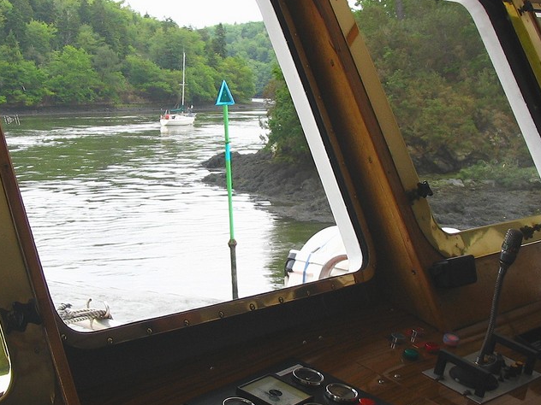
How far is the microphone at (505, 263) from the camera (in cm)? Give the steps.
Edge pixels: (516, 228), (480, 365)
Real size across the line of sight: about 35.4 cm
Size in pixels = sqrt((516 - 480)^2 + (365 - 228)^2) = 142 px
Focal length: about 670 px
Depth = focal length * real size / size in pixels = 670 * 35.4 / 142 = 167.0 cm
